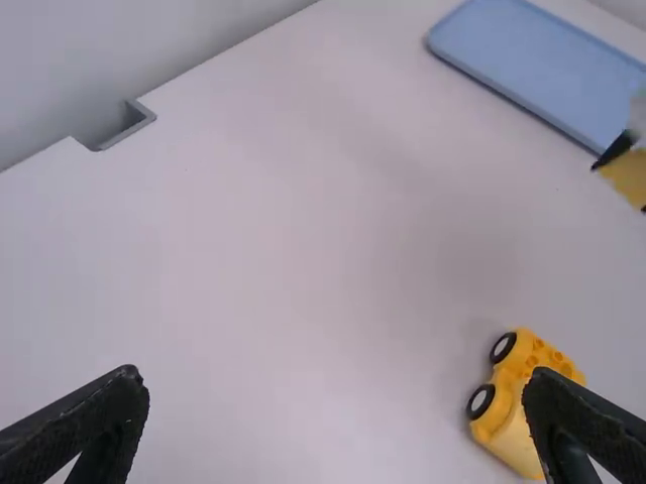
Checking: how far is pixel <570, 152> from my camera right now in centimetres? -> 47.0
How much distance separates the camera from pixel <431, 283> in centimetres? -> 33.0
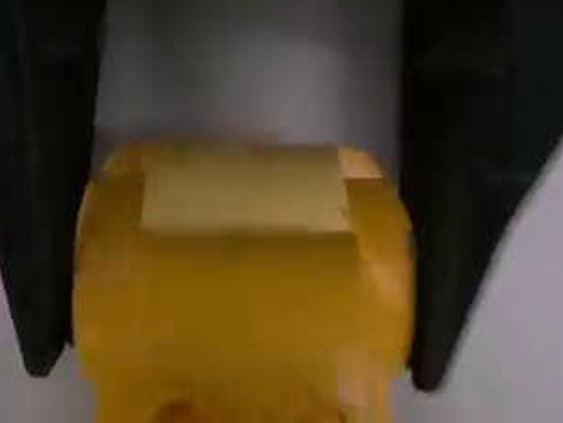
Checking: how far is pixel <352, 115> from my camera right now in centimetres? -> 15.4
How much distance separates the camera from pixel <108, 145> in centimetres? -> 14.9
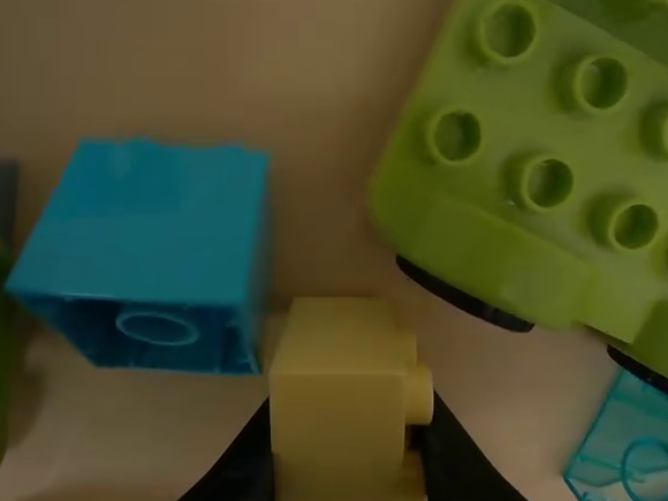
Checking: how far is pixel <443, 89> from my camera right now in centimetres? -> 6.7
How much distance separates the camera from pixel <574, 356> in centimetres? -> 9.9
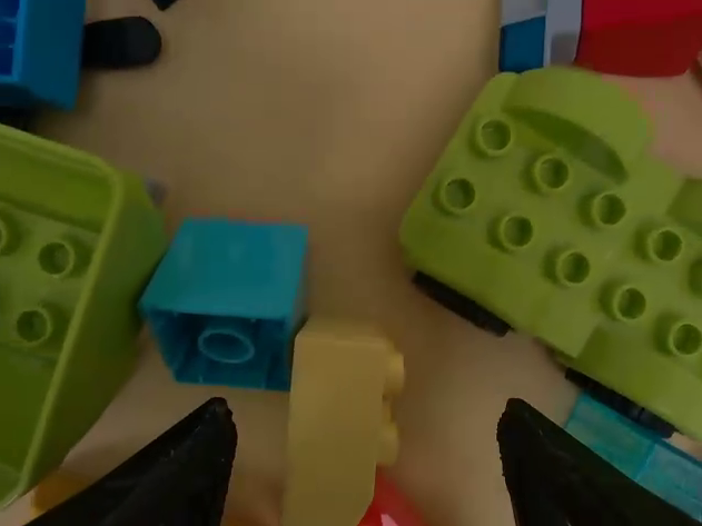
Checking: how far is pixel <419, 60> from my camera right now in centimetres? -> 12.6
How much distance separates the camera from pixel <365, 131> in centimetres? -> 12.6
